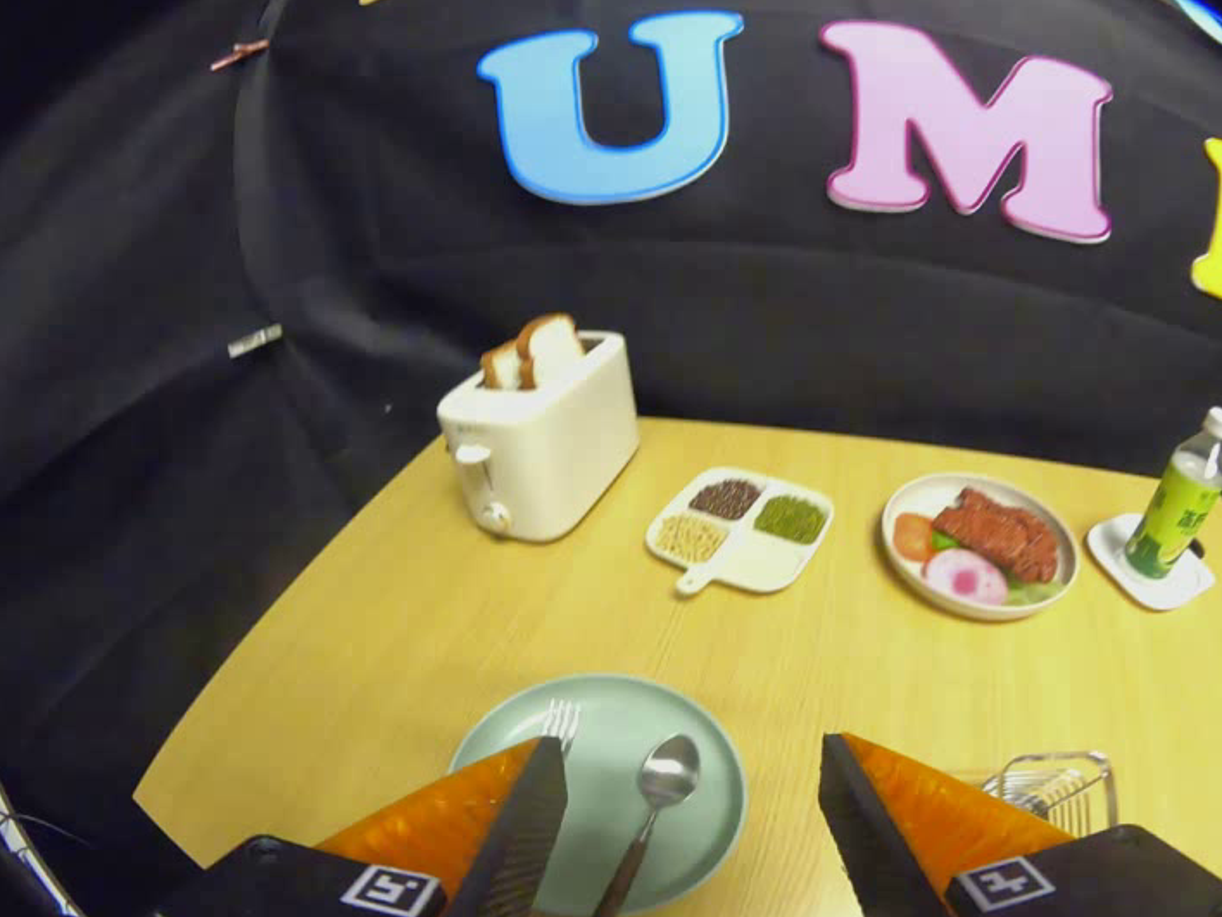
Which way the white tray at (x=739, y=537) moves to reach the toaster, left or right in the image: left.
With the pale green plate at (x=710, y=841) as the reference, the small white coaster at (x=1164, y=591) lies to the right in the picture.
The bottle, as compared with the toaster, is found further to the right in the image.
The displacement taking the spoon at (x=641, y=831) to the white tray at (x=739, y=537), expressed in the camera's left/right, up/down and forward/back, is 3 inches to the right, 8 inches up and 9 inches forward.
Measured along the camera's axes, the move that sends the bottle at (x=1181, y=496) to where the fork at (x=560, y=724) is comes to 21 inches to the left, 8 inches down and 1 inch forward.
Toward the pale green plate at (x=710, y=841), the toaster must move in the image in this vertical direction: down.
